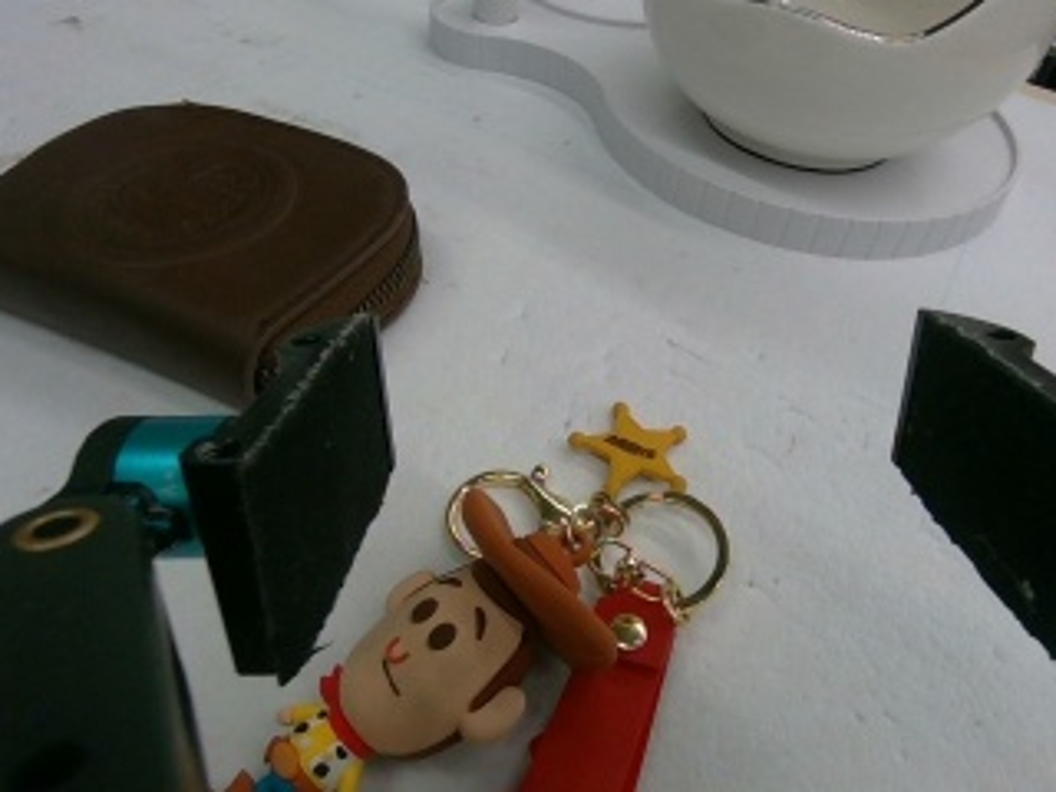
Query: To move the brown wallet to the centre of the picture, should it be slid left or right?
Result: right
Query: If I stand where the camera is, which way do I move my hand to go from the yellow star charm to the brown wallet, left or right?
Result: left
